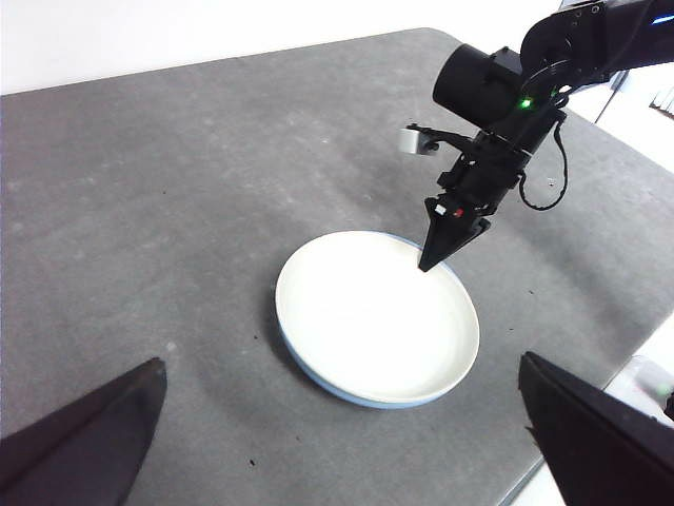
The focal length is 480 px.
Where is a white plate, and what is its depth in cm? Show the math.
Pixel: (369, 317)
Edges: (277, 319), (477, 319)
Size in the image = 477 - 277 = 200 px
Physical size ≈ 20.8 cm
Depth = focal length * physical size / size in the image = 480 * 20.8 / 200 = 49.9 cm
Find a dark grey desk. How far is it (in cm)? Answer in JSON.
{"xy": [157, 190], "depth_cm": 59.9}
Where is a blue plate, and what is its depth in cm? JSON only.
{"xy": [318, 378], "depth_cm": 43.0}
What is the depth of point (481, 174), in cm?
44.7
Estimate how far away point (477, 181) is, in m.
0.451
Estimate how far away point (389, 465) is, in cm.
41.8
